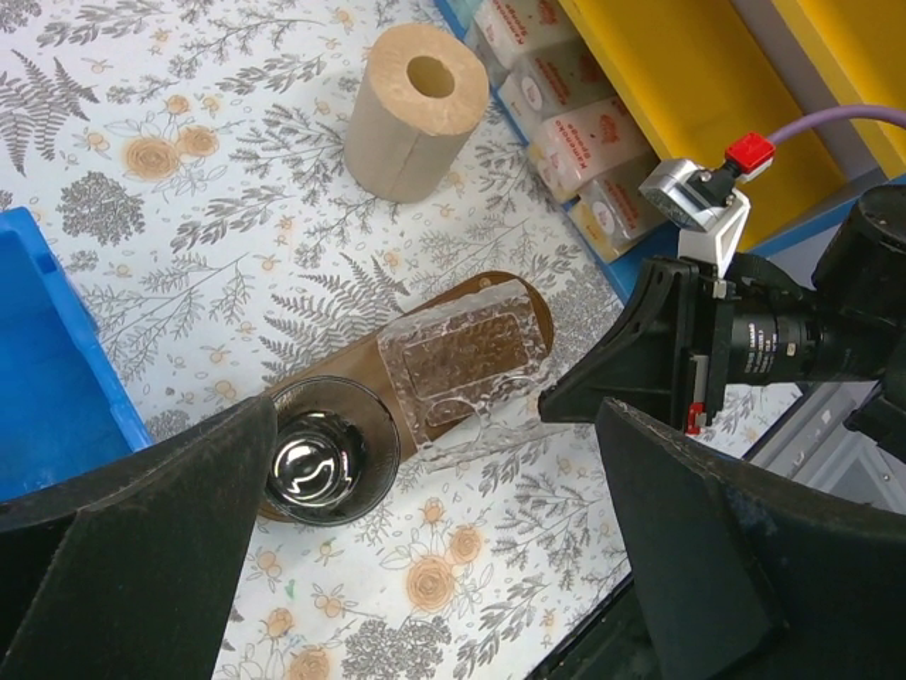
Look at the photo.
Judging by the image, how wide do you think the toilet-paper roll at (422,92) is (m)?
0.096 metres.
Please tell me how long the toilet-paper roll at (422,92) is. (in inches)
5.7 inches.
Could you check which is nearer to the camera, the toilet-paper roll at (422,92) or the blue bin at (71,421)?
The blue bin.
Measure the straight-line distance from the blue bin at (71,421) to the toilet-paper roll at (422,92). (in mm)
369 millimetres.
